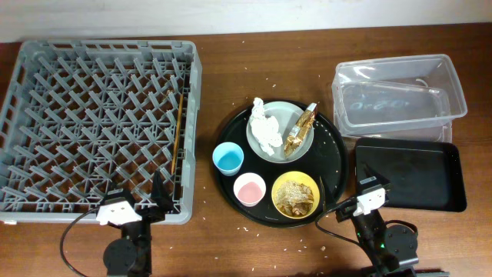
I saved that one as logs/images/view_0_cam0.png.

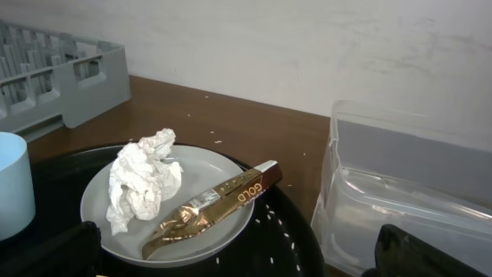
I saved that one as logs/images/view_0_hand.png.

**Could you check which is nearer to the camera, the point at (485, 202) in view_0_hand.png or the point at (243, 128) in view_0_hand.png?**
The point at (485, 202) in view_0_hand.png

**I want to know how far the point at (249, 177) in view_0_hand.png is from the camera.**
0.332 m

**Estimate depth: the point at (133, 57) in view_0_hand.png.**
0.675 m

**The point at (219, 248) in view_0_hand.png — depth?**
0.263 m

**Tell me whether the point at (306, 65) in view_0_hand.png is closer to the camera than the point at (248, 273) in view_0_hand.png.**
No

